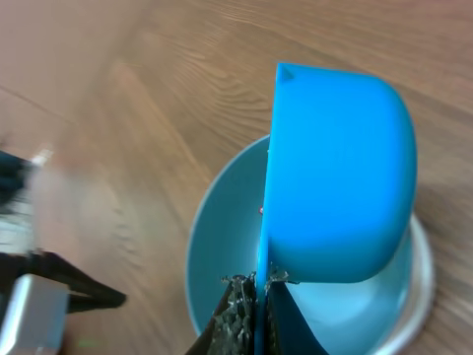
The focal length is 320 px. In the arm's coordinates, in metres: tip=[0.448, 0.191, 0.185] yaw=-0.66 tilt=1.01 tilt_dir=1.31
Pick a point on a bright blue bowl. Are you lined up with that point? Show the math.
Bright blue bowl: at (352, 311)
Where the gripper would land if lowered straight down: (384, 316)
Error right in the image ~ -0.027 m
Error up in the image ~ 0.006 m
Image right, in the arm's axes = (cos(yaw), sin(yaw)) = (cos(-0.66), sin(-0.66)) = (0.790, -0.613)
Image up, in the arm's axes = (-sin(yaw), cos(yaw)) = (0.613, 0.790)
Move = error right * image right + error up * image up = -0.027 * (0.790, -0.613) + 0.006 * (0.613, 0.790) = (-0.018, 0.021) m
Target = tip + move = (0.448, 0.191) + (-0.018, 0.021) = (0.430, 0.212) m
Distance to move = sqrt((-0.018)**2 + 0.021**2) = 0.028 m
Lined up (within 0.02 m)? 0.028 >= 0.02, so no
